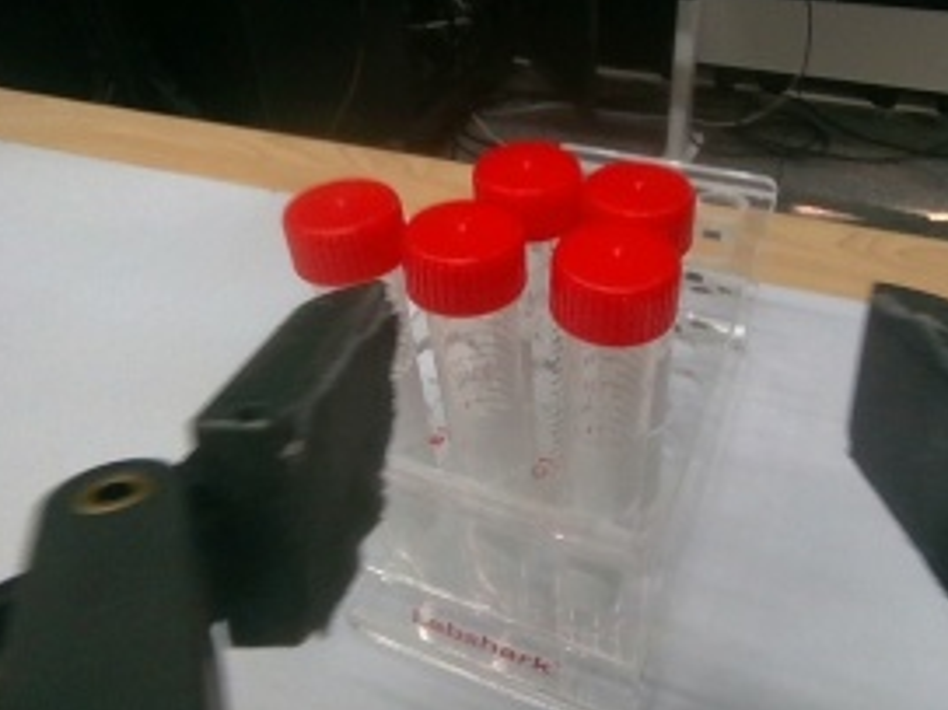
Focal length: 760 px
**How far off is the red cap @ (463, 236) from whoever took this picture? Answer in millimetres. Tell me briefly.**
125 mm, roughly.

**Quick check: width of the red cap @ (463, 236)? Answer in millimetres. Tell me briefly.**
roughly 19 mm

